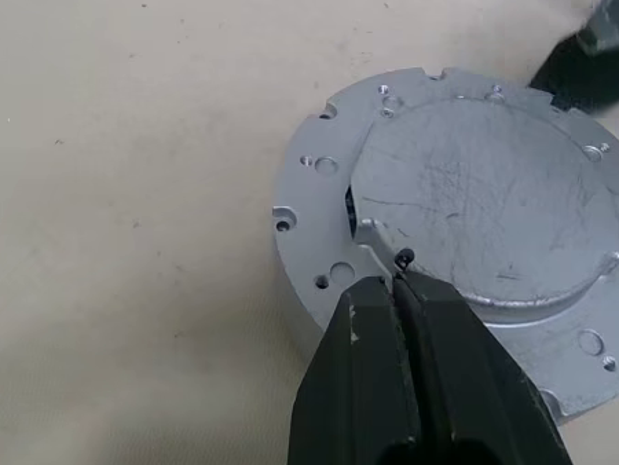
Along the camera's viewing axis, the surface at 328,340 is 7.8 cm out.
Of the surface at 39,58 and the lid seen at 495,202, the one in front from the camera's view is the lid seen at 495,202.
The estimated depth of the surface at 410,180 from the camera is 11.6 cm.
